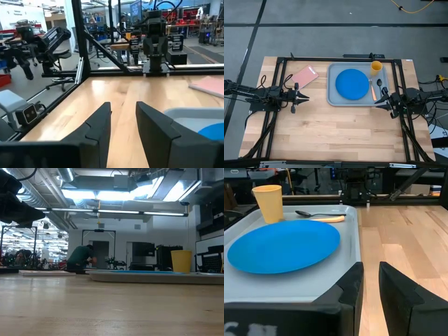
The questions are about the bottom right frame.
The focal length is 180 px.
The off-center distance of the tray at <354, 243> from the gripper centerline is 1.2 centimeters to the left.
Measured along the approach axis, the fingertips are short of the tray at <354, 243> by 29.9 centimeters.
